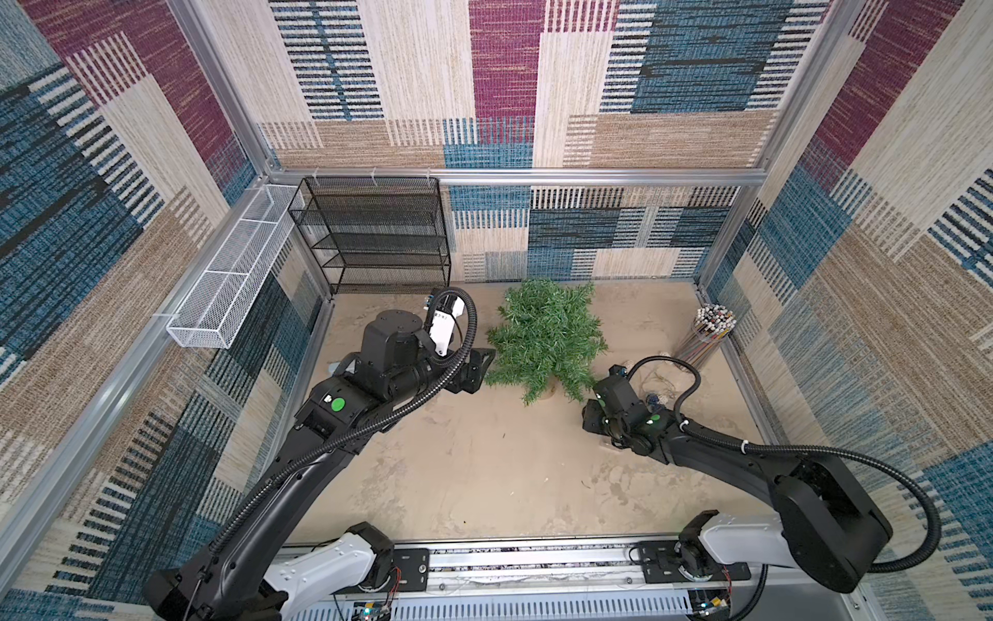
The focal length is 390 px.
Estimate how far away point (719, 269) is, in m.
1.192
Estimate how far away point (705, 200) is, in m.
1.063
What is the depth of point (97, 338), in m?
0.555
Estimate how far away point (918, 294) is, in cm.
62.1
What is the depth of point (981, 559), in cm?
55.5
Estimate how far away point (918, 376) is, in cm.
62.6
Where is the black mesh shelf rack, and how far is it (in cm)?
(355, 228), 110.5 cm
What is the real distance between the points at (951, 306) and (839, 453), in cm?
35.2
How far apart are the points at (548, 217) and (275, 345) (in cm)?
79.7
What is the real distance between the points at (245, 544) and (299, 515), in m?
0.050
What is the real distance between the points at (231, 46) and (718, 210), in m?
1.189
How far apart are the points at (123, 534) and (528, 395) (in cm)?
67.3
